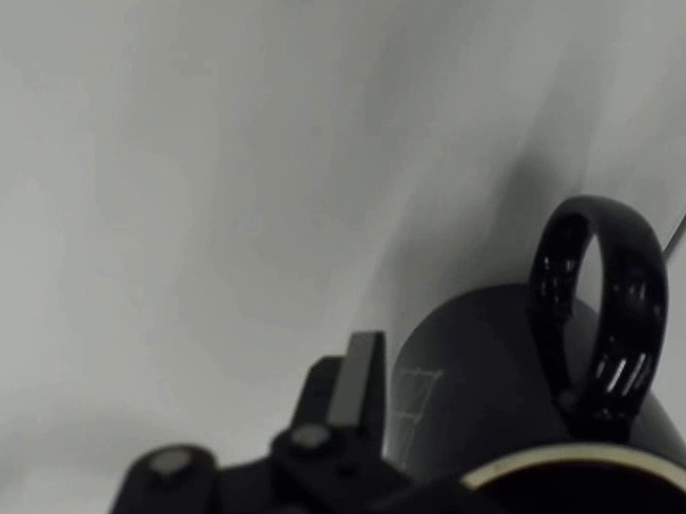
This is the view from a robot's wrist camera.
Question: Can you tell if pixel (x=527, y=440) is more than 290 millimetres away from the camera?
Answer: no

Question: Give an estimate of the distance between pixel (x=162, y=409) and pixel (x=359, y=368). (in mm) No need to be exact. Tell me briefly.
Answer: Roughly 164 millimetres.

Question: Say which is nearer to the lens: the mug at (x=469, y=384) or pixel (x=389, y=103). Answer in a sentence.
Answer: Pretty sure it's the mug at (x=469, y=384).

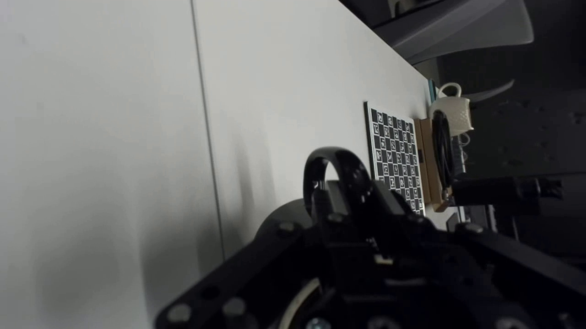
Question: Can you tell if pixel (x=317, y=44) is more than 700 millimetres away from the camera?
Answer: no

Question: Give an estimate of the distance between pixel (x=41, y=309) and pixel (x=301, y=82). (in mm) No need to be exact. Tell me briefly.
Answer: Roughly 271 millimetres.

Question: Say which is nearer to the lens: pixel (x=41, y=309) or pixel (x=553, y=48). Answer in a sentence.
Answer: Pretty sure it's pixel (x=41, y=309).

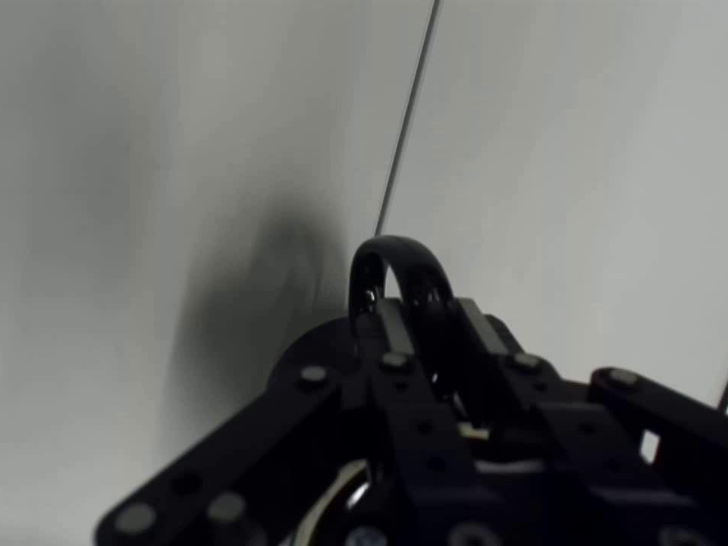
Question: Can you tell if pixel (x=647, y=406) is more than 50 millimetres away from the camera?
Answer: yes

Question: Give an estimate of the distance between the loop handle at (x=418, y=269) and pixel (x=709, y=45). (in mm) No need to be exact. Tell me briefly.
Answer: Roughly 273 millimetres.

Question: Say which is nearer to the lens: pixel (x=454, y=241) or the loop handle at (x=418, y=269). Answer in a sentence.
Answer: Pretty sure it's the loop handle at (x=418, y=269).

